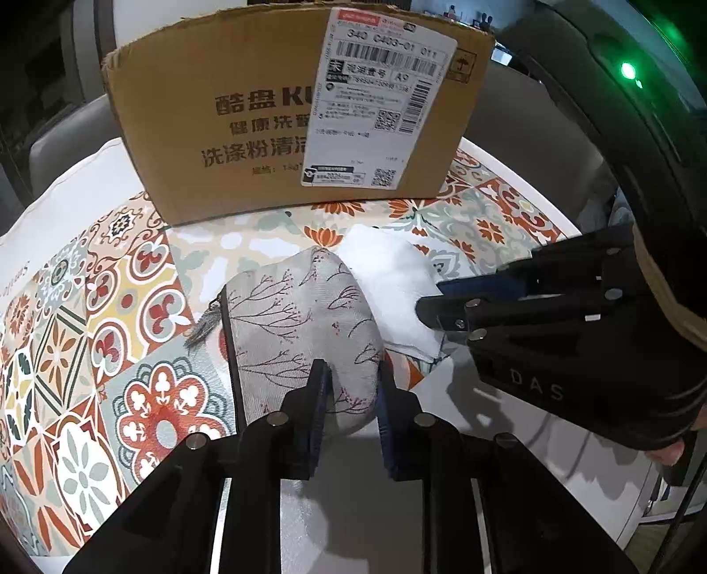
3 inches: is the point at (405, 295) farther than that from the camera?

Yes

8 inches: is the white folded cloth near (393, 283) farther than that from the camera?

No

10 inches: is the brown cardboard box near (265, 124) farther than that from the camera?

No

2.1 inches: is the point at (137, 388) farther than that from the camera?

Yes

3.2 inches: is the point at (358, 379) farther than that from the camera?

Yes

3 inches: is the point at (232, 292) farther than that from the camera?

Yes

